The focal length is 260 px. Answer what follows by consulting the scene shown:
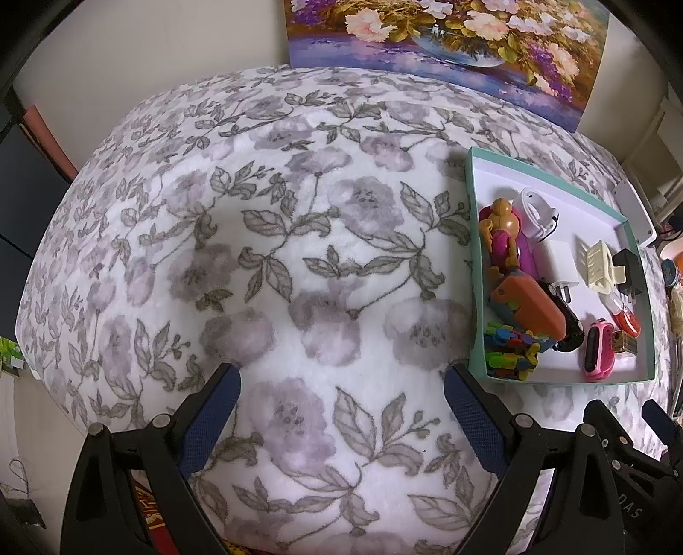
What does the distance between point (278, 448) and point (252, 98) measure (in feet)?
1.57

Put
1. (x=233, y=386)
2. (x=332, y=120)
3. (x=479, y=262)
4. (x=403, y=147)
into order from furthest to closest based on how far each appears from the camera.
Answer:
(x=332, y=120) → (x=403, y=147) → (x=479, y=262) → (x=233, y=386)

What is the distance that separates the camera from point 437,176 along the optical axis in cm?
24.6

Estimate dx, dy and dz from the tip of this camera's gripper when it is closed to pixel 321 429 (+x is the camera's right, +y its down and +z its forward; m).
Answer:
(-0.013, 0.063, 0.040)

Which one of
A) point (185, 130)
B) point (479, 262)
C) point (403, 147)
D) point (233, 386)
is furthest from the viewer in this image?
point (185, 130)

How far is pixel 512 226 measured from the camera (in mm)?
177

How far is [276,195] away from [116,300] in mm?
217

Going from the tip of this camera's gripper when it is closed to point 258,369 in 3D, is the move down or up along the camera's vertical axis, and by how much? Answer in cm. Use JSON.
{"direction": "down", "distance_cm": 2.3}

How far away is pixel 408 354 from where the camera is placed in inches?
7.38

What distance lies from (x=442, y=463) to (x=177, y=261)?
0.30 m

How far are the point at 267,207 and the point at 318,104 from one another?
202mm

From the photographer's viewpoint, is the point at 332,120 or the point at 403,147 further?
the point at 332,120

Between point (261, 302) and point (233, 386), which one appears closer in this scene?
point (233, 386)

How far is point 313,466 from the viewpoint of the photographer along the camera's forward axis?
0.16 metres

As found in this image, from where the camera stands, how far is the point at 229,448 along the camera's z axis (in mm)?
165

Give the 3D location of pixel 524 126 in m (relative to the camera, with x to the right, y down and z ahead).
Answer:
(0.300, -0.271, 0.281)

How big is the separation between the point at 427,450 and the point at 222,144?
1.262 ft

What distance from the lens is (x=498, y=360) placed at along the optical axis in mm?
151

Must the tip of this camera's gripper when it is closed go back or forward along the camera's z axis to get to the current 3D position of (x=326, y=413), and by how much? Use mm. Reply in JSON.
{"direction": "forward", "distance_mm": 44}

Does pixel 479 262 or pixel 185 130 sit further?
pixel 185 130

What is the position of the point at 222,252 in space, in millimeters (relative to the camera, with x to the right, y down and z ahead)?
(-110, -38, 225)

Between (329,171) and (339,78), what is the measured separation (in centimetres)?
25.3

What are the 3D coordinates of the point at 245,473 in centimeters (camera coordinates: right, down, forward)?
(-7.3, 13.9, 15.7)

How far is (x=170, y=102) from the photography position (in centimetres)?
37.9

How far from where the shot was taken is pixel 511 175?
235mm

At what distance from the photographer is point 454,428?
16.5 cm

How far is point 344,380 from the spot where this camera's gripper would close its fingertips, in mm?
60
